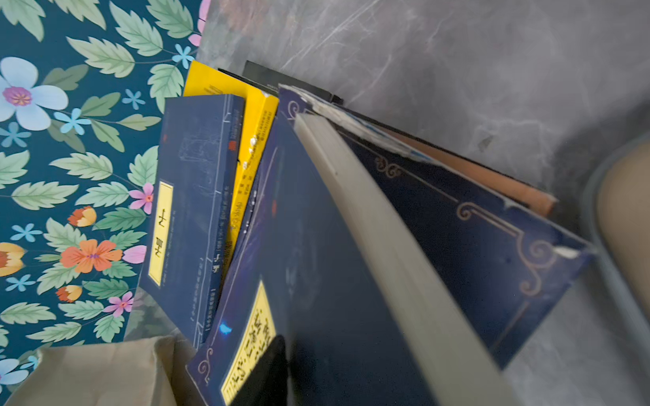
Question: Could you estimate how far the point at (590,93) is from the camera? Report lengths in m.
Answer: Roughly 0.111 m

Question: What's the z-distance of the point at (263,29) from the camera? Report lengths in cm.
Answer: Roughly 29.7 cm

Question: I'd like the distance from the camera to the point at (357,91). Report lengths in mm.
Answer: Roughly 202 mm

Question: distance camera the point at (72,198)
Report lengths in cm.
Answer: Roughly 43.3 cm

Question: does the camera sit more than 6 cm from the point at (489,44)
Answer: Yes

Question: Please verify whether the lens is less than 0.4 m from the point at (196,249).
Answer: Yes

